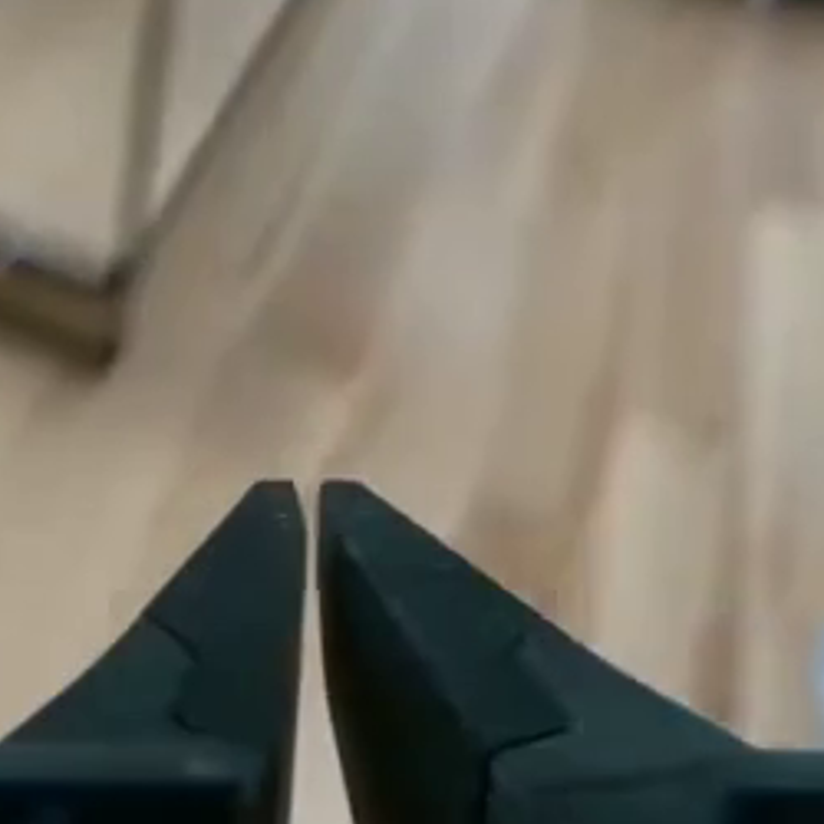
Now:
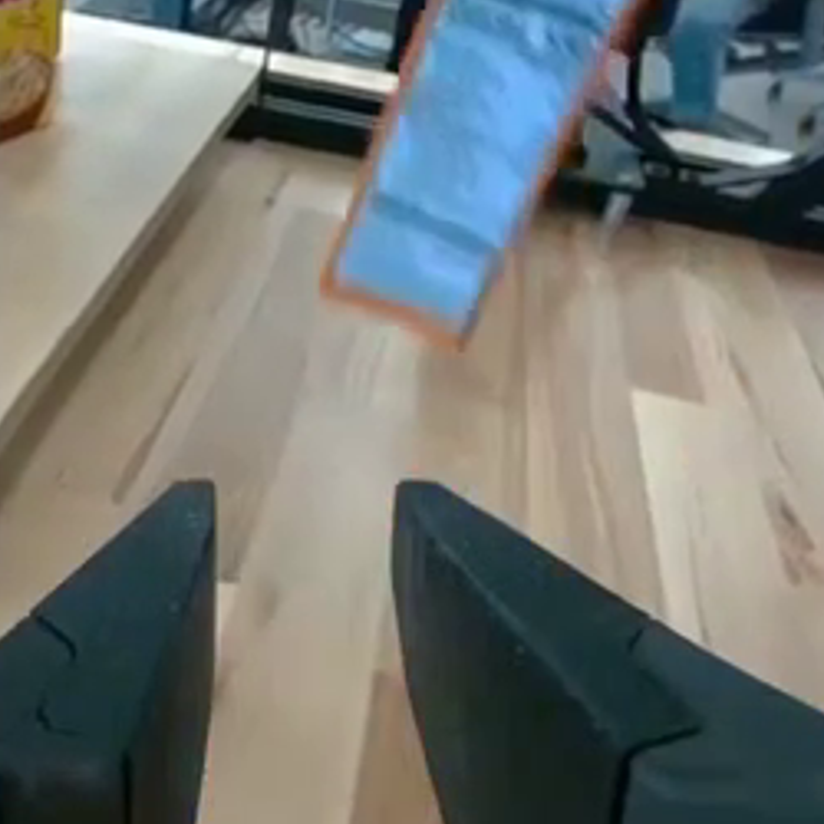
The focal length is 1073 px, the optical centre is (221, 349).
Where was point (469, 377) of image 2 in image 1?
[595, 170]
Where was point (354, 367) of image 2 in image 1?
[483, 149]
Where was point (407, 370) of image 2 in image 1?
[536, 153]
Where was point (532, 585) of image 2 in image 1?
on the gripper
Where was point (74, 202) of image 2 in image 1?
out of view
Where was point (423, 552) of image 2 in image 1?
on the gripper
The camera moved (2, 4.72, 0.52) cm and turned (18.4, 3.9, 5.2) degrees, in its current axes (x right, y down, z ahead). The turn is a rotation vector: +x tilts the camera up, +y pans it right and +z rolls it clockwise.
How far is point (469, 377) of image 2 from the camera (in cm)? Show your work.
Match in image 1: (595, 170)
Lens distortion: small
Without the rotation = (595, 170) rotated by (-18.4, -3.9, -5.2) degrees = (511, 488)
Shift in y = 488 - 377 = 111 px
Pixels from centre = 488 - 349 = 139 px
Depth = (focal length · move down - pixels from centre · move ahead) / shift = (1073 · 4.72 - 139 · 0.52) / 111 = (5064.56 - 72.28) / 111 = 4992.28 / 111 = 45.0 cm
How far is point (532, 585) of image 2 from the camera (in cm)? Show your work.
Match in image 1: it moves with the camera, so can't triangulate
Estimated depth ≈ 8.1 cm
